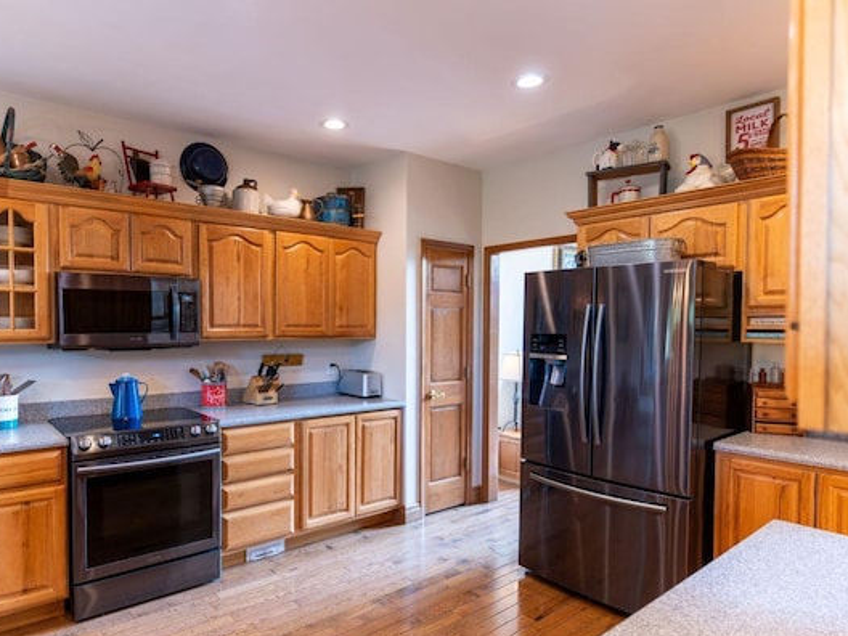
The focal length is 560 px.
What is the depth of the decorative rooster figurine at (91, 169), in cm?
301.8
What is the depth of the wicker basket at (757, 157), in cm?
268.1
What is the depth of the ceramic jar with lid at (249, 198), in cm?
355.9
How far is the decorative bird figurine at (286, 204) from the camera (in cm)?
374.6
